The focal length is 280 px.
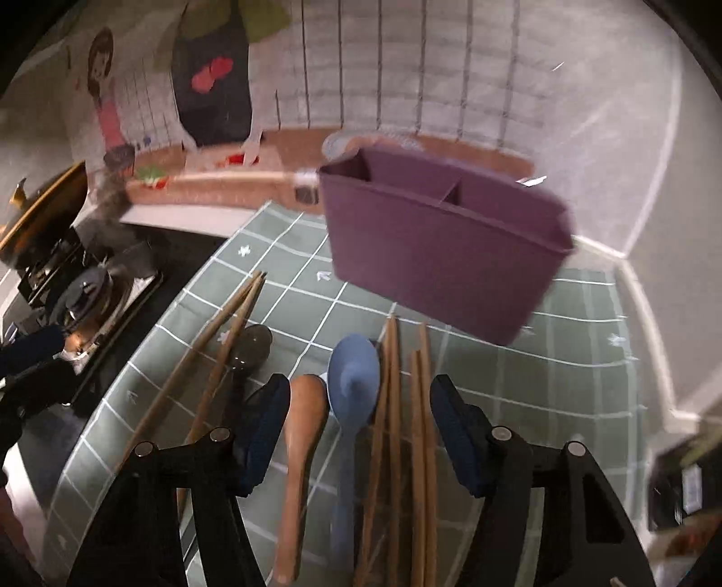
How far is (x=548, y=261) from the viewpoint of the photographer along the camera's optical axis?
0.137 m

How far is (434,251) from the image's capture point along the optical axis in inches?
7.06

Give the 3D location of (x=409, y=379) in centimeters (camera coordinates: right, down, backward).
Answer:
(3.5, 5.1, -19.1)

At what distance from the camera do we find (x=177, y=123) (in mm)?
293

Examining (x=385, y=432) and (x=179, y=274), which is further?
(x=179, y=274)

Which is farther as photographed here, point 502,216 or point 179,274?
point 179,274

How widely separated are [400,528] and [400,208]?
0.197m

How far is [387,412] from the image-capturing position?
0.572ft

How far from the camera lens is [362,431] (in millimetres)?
166

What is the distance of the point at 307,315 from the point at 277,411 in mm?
141

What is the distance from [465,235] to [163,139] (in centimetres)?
49.9

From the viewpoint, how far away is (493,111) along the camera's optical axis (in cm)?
18.4

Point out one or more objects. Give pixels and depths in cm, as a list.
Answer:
- green grid mat [564,361]: 18.8 cm
- purple utensil caddy [442,253]: 17.7 cm
- tan wooden spoon [303,434]: 16.0 cm

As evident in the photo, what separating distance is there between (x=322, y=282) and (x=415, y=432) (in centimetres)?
15.7

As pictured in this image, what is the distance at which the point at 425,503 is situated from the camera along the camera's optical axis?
0.130 metres

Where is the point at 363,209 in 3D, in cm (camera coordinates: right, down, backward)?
(0.3, -6.8, -18.6)

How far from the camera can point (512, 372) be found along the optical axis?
0.189 meters

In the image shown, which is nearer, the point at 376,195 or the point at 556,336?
the point at 376,195
